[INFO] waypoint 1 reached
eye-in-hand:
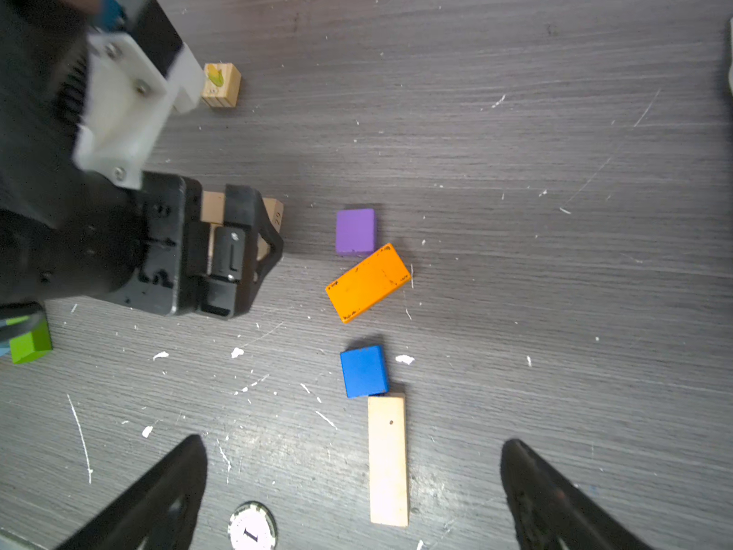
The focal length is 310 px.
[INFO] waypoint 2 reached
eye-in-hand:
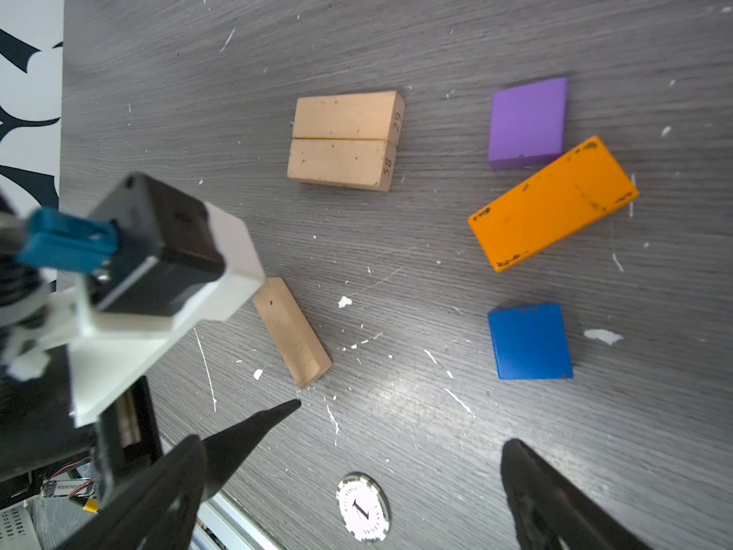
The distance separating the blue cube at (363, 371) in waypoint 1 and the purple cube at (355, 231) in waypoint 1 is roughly 9.4cm.
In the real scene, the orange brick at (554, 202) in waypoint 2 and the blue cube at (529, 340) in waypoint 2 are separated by 5.7cm, point to point.
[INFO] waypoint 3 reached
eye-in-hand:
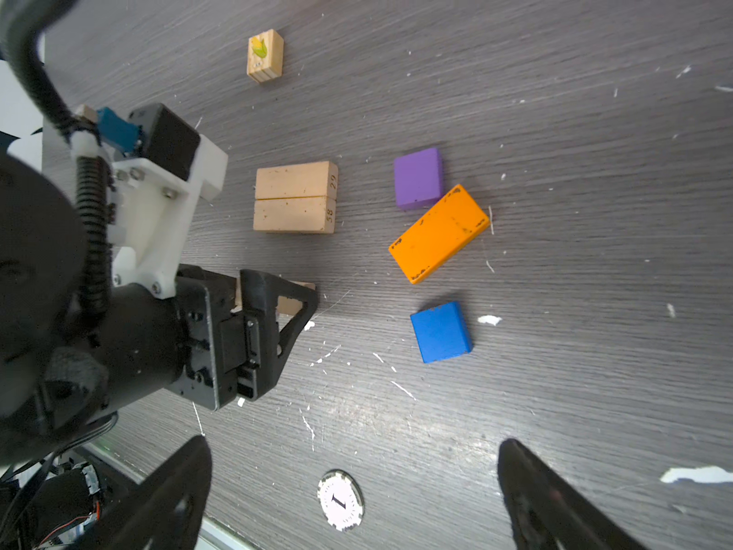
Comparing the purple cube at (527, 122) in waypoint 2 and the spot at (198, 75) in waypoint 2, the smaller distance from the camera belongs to the purple cube at (527, 122) in waypoint 2.
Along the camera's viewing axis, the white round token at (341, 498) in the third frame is 23.0cm out.
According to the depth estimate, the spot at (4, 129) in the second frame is 47.5cm from the camera.
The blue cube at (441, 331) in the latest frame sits 18.9cm from the camera.
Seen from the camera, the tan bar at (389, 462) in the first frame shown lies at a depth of 20.6cm.
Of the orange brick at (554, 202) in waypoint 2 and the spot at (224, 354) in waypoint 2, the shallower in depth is the orange brick at (554, 202) in waypoint 2.
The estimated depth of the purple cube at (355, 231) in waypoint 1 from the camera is 22.7cm.
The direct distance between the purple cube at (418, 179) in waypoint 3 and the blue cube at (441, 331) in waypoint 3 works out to 9.1cm.
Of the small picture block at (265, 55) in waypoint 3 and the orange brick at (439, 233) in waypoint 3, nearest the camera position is the orange brick.
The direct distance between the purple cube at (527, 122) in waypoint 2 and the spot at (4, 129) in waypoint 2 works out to 75.4cm.
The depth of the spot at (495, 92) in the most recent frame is 19.4cm.
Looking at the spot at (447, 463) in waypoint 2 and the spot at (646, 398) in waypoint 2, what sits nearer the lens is the spot at (646, 398) in waypoint 2.
